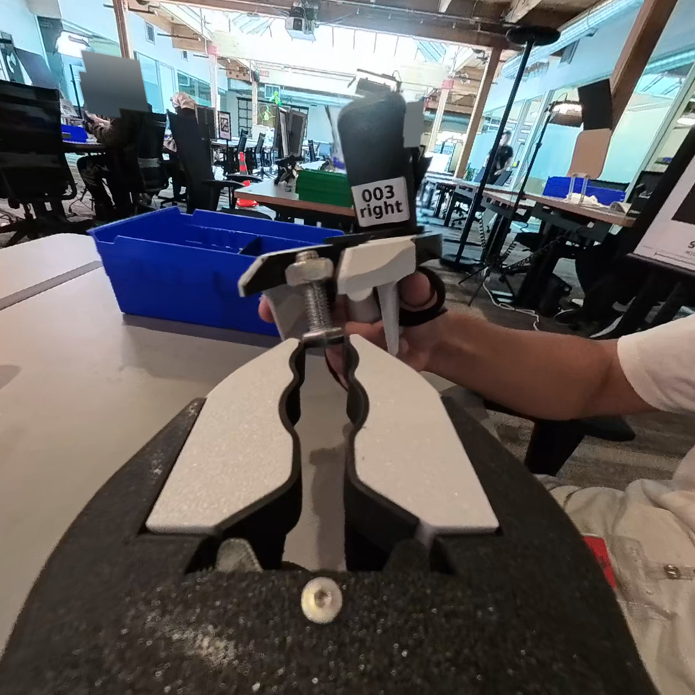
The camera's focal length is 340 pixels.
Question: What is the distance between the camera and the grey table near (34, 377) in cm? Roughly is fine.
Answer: approx. 29 centimetres

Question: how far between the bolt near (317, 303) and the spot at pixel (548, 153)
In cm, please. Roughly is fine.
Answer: approx. 614 centimetres

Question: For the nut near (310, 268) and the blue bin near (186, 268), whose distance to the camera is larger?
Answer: the blue bin

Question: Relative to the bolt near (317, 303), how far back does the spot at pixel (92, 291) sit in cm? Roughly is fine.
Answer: approx. 34 centimetres

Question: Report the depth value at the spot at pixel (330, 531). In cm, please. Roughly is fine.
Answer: approx. 22 centimetres

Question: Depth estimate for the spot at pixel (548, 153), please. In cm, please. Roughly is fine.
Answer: approx. 497 centimetres

